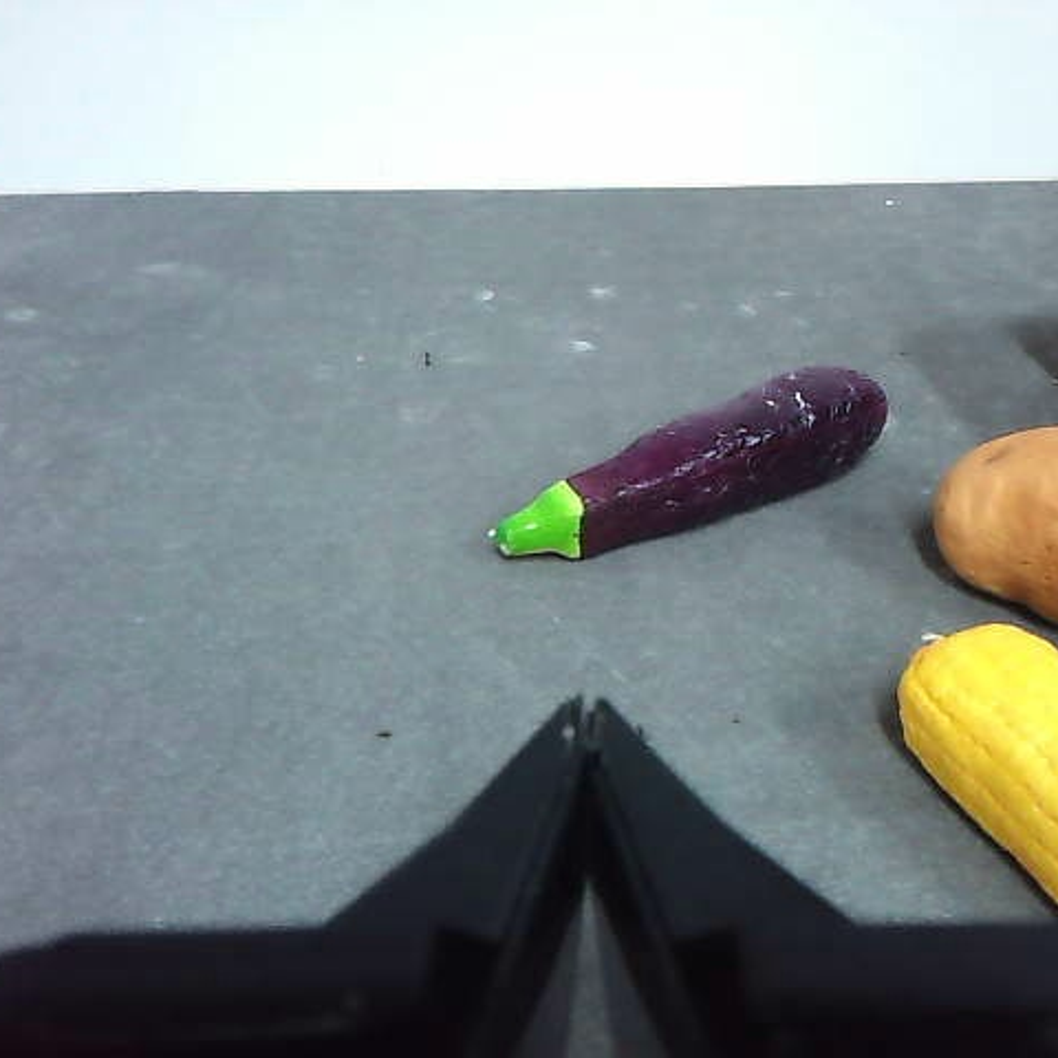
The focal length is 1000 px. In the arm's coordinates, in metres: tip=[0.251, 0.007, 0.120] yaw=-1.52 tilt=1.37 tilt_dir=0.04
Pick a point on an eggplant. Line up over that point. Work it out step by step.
Eggplant: at (713, 459)
Going straight down, the gripper lands: below the image
Error right in the image: about 0.048 m
Error up in the image: about 0.218 m
Image right, in the arm's axes = (cos(yaw), sin(yaw)) = (cos(-1.52), sin(-1.52)) = (0.051, -0.999)
Image up, in the arm's axes = (-sin(yaw), cos(yaw)) = (0.999, 0.051)
Move = error right * image right + error up * image up = 0.048 * (0.051, -0.999) + 0.218 * (0.999, 0.051) = (0.220, -0.037) m
New position = tip + move = (0.251, 0.007) + (0.220, -0.037) = (0.471, -0.030) m
Distance to move = sqrt(0.220^2 + (-0.037)^2) = 0.223 m
Already lined up (within 0.02 m)? 0.223 >= 0.02, so no
